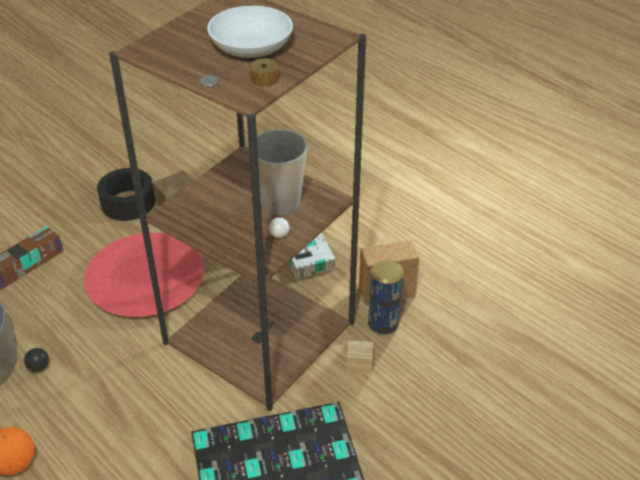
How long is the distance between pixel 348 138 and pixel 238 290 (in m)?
0.51

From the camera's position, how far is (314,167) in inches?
71.96

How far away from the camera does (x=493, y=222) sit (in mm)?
1701

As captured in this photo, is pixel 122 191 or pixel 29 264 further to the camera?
pixel 122 191

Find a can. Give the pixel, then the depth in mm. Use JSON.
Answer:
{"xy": [385, 297], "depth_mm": 1419}

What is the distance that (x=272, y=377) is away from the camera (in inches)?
55.62

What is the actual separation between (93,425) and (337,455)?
383mm

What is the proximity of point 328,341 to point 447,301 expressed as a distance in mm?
234

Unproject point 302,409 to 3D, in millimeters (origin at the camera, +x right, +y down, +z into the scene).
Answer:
(-27, 265, 1358)

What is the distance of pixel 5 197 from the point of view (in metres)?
1.75

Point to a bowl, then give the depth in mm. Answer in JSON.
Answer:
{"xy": [250, 30], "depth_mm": 1126}

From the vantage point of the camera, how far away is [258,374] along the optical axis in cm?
141.7

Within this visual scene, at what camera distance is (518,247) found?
1648 mm

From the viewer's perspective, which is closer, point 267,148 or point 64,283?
point 267,148

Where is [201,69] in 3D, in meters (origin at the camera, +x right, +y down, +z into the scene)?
(-0.146, -0.209, 1.067)

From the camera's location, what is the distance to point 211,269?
1.60 m

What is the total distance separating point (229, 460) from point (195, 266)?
420 mm

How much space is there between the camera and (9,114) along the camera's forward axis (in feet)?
6.46

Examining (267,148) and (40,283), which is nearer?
(267,148)
